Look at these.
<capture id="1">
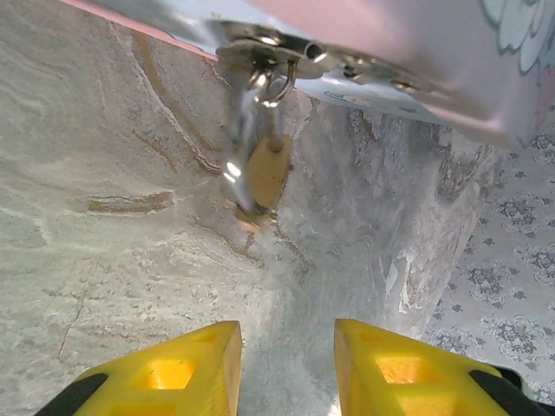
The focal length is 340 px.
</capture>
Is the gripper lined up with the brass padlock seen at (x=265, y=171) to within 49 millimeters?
yes
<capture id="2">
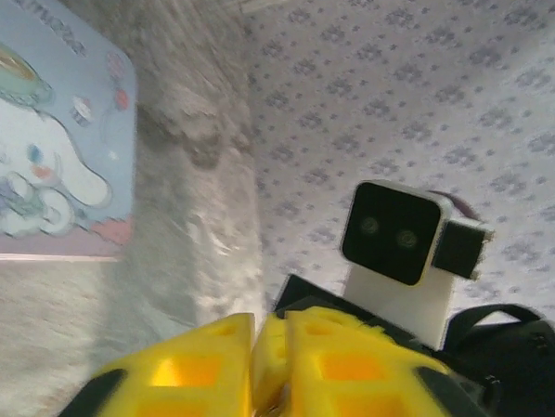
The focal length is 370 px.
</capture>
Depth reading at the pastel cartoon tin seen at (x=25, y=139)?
157 millimeters
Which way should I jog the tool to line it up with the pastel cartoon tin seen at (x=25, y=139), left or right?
left
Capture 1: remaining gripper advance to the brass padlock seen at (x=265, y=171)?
57 millimeters
